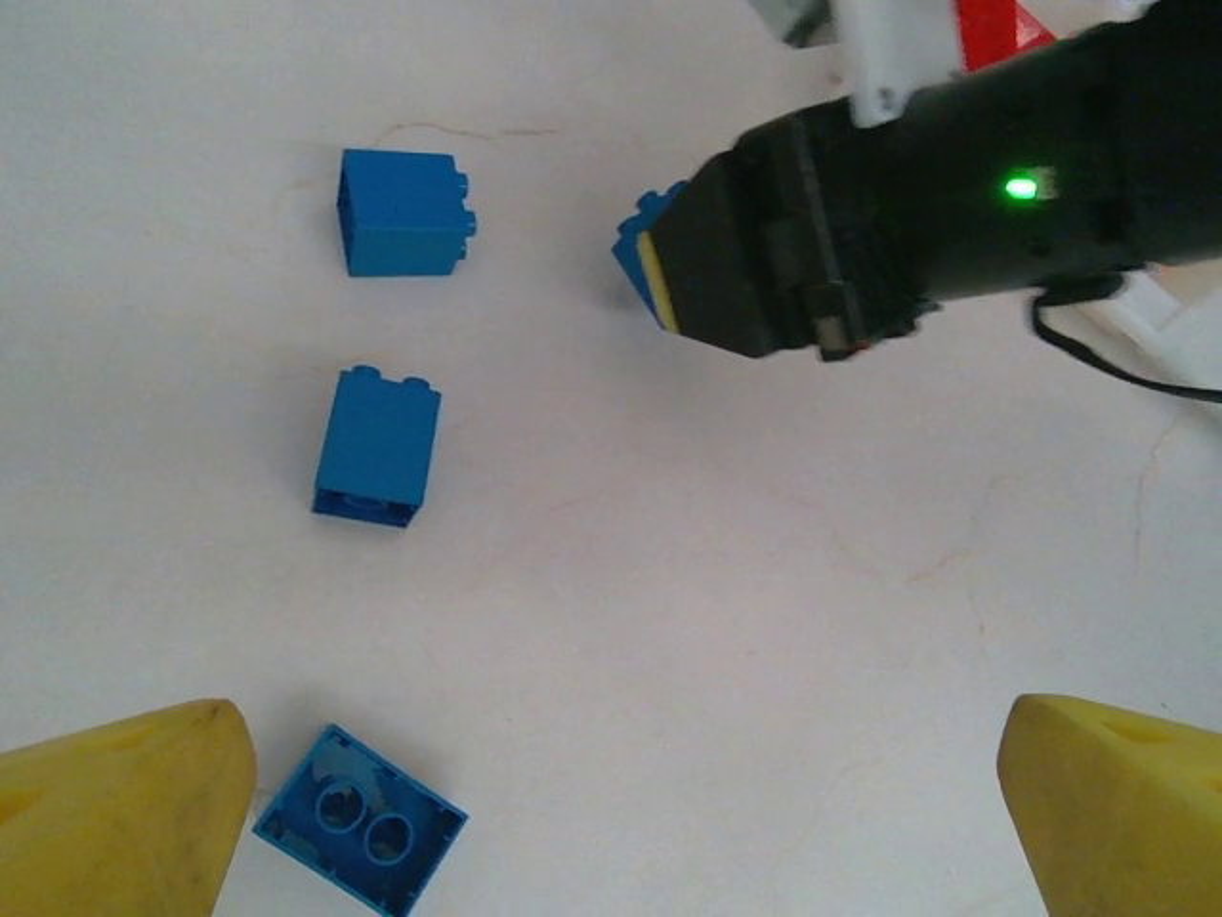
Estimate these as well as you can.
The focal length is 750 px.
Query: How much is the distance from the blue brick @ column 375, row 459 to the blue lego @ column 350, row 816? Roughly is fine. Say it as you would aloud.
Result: four inches
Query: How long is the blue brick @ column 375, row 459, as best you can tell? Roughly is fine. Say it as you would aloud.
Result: two inches
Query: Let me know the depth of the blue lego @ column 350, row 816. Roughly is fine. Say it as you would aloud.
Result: eight inches
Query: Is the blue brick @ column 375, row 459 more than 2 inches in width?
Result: no
